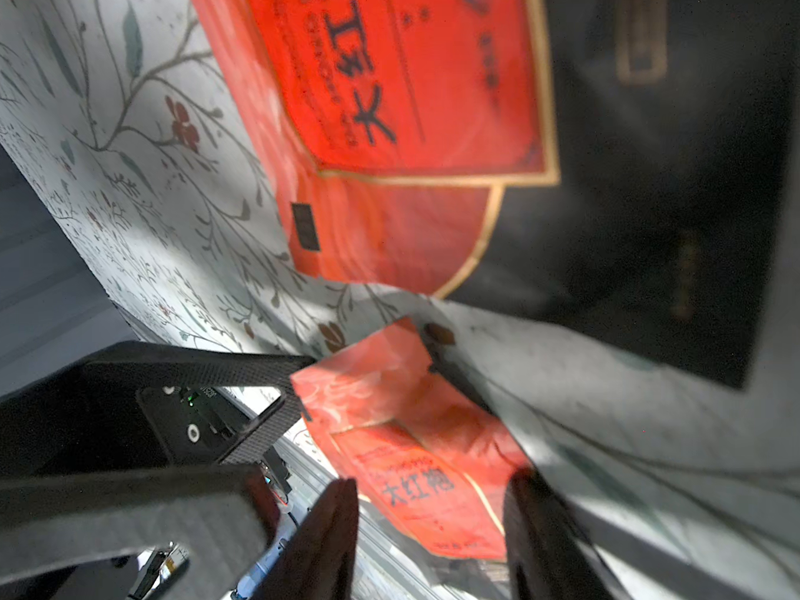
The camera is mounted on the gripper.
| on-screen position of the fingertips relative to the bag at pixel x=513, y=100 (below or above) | below |
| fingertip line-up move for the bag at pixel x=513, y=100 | right: 1 cm / up: 8 cm |
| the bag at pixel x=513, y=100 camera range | 5 cm |
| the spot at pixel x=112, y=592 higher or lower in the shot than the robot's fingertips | lower |
